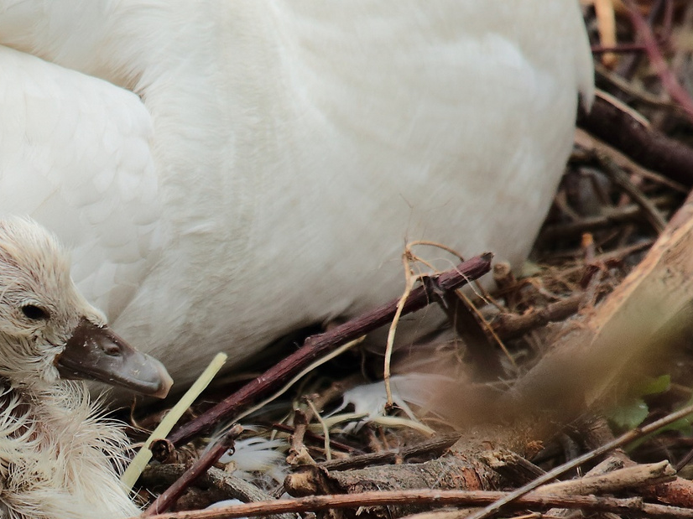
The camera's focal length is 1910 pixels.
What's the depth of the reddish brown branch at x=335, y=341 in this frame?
From the viewpoint of this photo, the reddish brown branch at x=335, y=341 is 58.3 cm away.
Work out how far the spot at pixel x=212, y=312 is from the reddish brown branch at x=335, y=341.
The 3D distance between the spot at pixel x=212, y=312 and the reddish brown branch at x=335, y=341 comes to 3.9 cm.
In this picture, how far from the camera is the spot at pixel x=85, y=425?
The spot at pixel x=85, y=425 appears at a camera distance of 54.7 cm.
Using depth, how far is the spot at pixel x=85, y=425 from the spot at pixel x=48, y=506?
The segment joining the spot at pixel x=85, y=425 and the spot at pixel x=48, y=506 has a length of 3.1 cm.
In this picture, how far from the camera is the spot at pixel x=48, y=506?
The scene depth at the spot at pixel x=48, y=506 is 52.9 cm.
